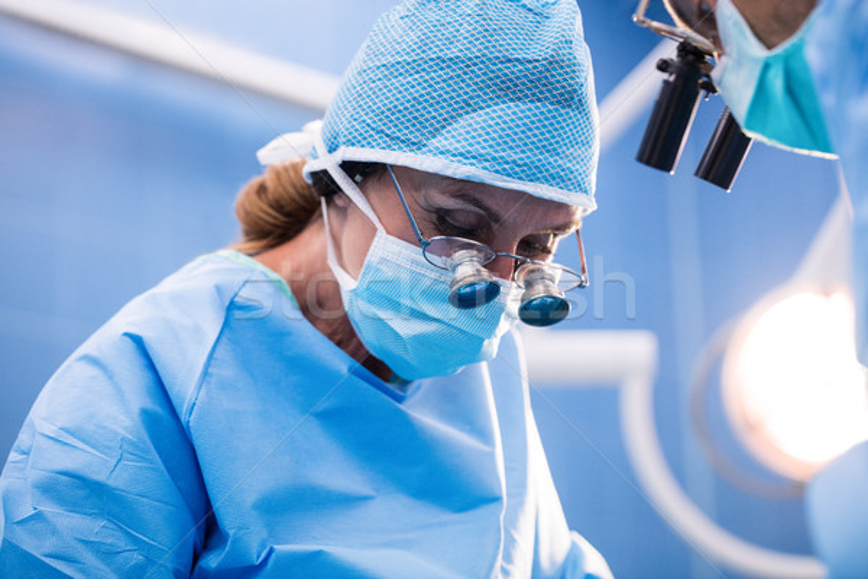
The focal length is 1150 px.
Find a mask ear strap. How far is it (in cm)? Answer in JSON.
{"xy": [345, 181], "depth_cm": 83.5}
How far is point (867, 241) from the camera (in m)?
0.57
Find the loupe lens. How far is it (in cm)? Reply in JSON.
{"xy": [673, 110], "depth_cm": 77.6}
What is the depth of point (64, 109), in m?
1.05
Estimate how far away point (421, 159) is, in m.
0.80
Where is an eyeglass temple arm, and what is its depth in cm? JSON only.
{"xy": [407, 209], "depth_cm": 82.0}
